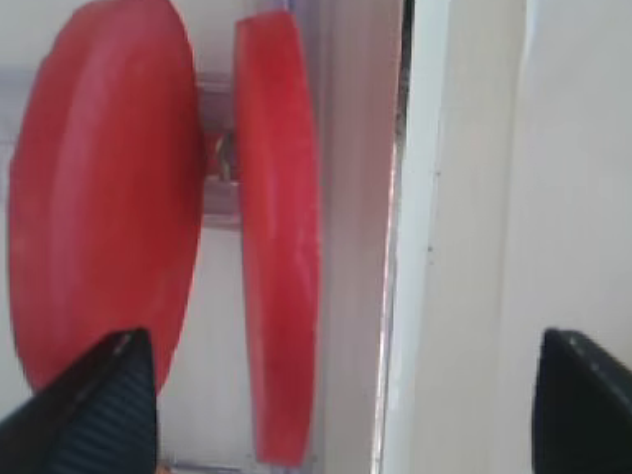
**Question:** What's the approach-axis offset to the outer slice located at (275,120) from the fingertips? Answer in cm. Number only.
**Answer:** 0.9

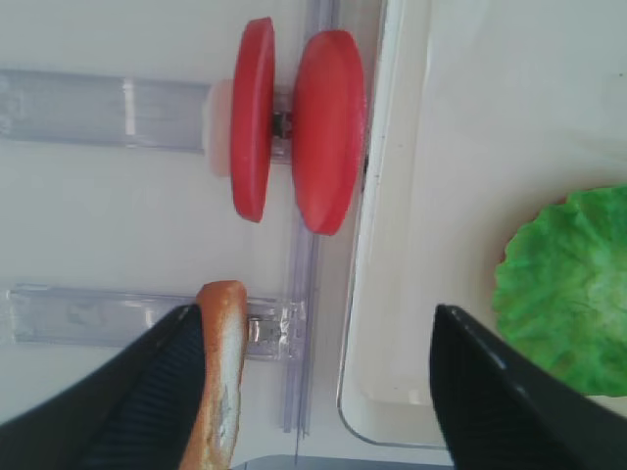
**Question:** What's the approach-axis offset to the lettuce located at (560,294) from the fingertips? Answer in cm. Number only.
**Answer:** 11.2

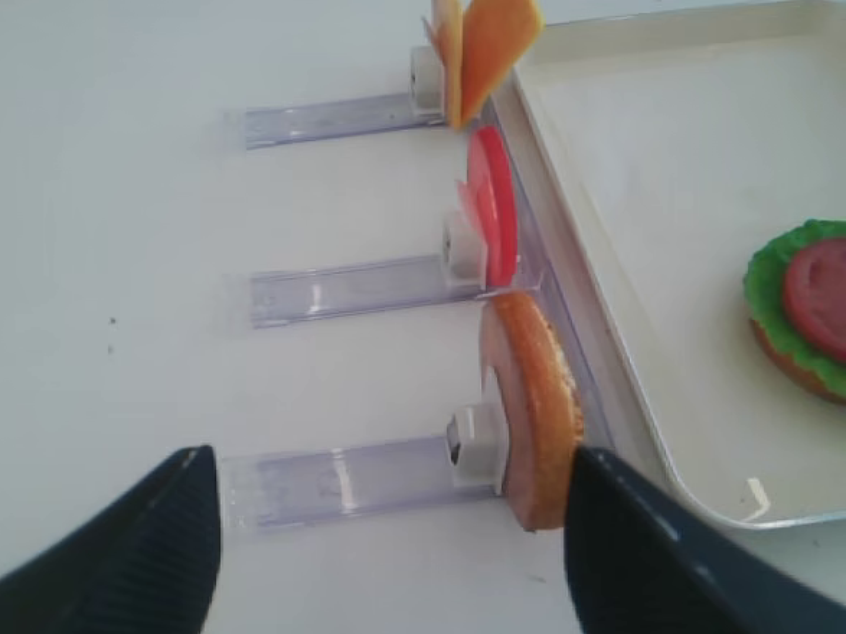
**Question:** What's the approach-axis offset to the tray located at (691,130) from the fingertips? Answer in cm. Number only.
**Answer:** 36.8

